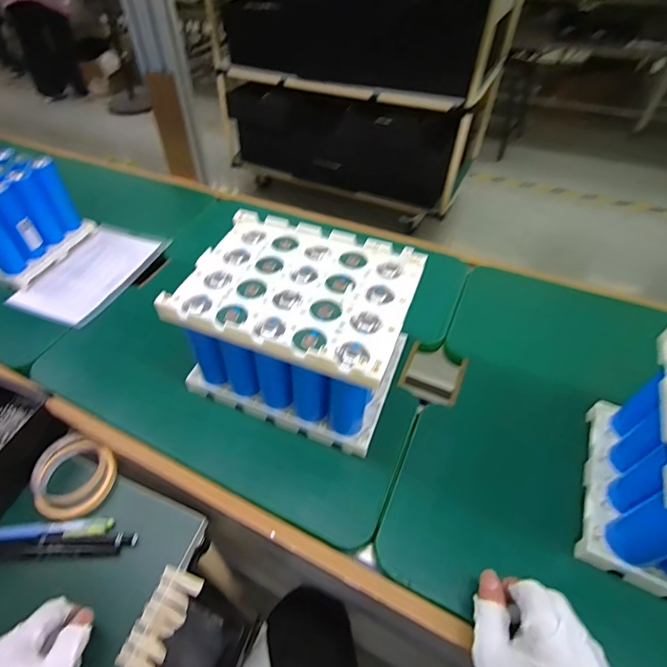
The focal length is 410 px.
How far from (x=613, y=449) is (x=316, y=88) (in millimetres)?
1889

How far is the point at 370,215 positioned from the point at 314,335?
1935mm

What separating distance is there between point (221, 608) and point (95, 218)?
87.2 cm

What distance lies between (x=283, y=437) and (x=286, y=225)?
10.16 inches

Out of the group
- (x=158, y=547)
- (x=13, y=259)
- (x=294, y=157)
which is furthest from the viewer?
(x=294, y=157)

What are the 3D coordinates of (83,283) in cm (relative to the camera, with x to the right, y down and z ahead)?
(-42.8, -8.6, 66.8)

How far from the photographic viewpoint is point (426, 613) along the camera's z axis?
15.54 inches

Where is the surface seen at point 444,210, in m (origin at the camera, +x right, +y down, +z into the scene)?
(0.524, -0.595, 2.048)

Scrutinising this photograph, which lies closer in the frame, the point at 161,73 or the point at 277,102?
the point at 161,73

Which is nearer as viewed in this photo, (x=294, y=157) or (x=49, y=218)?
(x=49, y=218)

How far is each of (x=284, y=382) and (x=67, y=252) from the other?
52.3 cm

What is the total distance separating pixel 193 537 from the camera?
0.450 m

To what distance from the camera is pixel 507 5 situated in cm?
176.3

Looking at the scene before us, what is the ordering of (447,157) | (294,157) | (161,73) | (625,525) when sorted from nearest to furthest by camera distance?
(625,525), (161,73), (447,157), (294,157)

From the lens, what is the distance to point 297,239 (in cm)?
49.6

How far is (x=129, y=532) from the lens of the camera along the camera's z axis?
445 mm

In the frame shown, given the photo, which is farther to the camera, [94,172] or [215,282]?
[94,172]

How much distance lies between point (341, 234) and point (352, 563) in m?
0.352

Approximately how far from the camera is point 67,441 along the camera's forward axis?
0.501m

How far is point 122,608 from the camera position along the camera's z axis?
1.325 feet

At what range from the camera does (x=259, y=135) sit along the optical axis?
2.195 metres

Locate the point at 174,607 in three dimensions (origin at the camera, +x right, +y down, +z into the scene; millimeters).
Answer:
(-160, 274, 408)

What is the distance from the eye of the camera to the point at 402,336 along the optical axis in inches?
22.25
